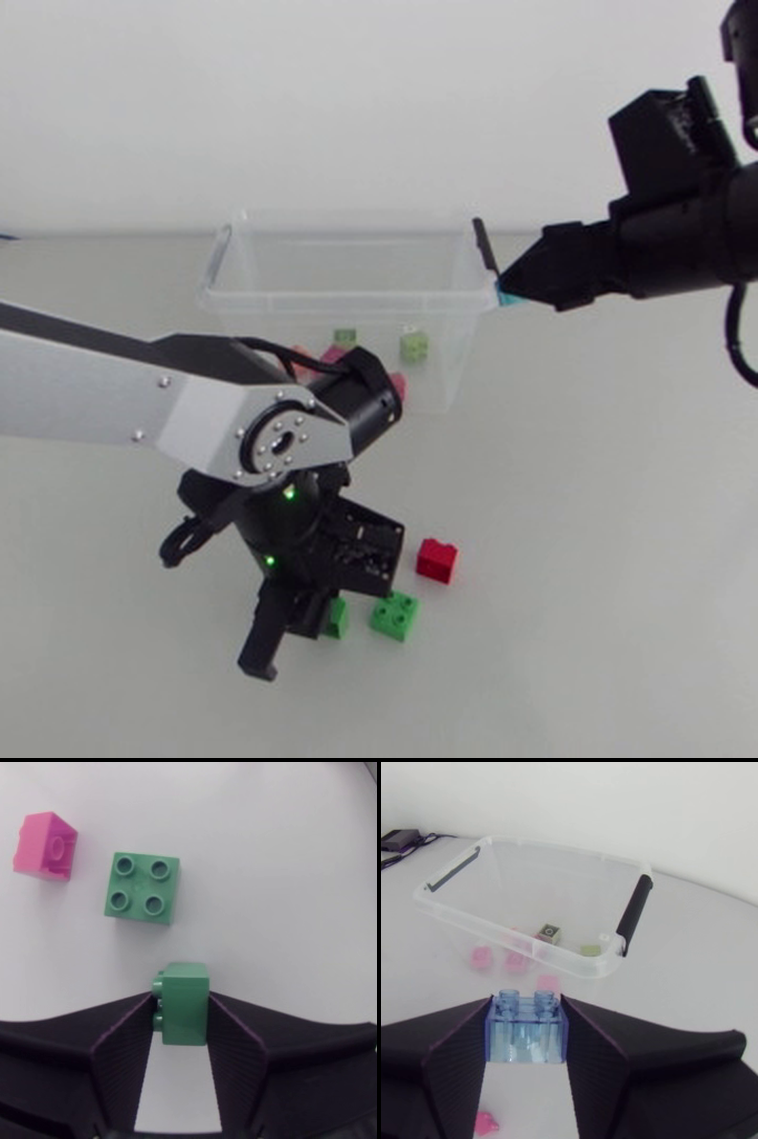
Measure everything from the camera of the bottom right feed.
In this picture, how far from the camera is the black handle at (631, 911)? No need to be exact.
Its depth is about 24 centimeters.
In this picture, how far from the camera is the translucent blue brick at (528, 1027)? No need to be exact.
Its depth is about 9 centimeters.
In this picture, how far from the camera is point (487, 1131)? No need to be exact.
Its depth is about 23 centimeters.
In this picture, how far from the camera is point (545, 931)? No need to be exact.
Its depth is about 45 centimeters.
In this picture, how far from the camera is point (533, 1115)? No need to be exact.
Its depth is about 28 centimeters.
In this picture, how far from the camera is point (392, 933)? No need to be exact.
Its depth is about 50 centimeters.
